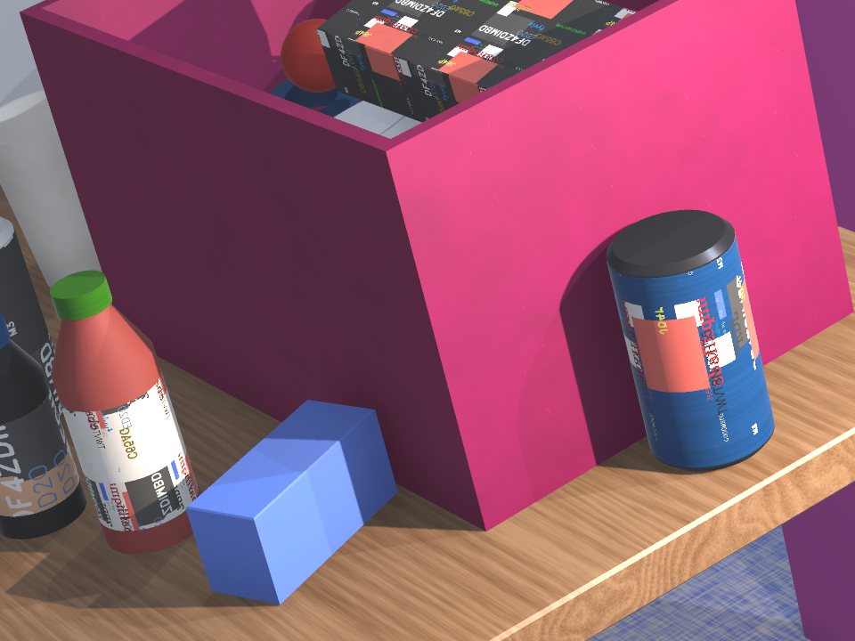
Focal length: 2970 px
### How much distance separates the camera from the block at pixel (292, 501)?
1.51 meters, roughly.

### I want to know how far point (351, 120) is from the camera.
1.68 meters, roughly.

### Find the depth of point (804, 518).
I'd say 2.66 meters.

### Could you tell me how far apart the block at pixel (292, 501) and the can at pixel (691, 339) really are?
I get 0.22 meters.

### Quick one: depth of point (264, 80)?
1.82 meters or so.

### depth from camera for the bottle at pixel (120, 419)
Estimated at 1.55 meters.

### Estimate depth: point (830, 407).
1.55 meters from the camera.

